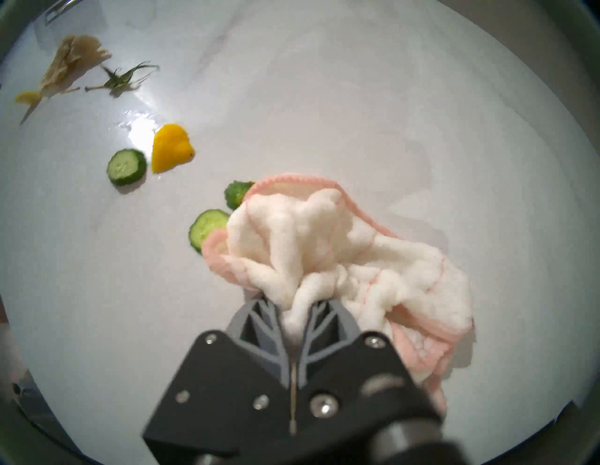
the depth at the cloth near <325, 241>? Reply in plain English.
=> The cloth near <325, 241> lies at roughly 0.106 m from the camera.
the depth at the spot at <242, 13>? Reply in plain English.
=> The spot at <242, 13> lies at roughly 0.234 m from the camera.
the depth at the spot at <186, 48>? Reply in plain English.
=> The spot at <186, 48> lies at roughly 0.197 m from the camera.
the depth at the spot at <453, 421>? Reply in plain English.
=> The spot at <453, 421> lies at roughly 0.105 m from the camera.
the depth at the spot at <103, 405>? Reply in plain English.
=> The spot at <103, 405> lies at roughly 0.091 m from the camera.
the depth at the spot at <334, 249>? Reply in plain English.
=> The spot at <334, 249> lies at roughly 0.111 m from the camera.
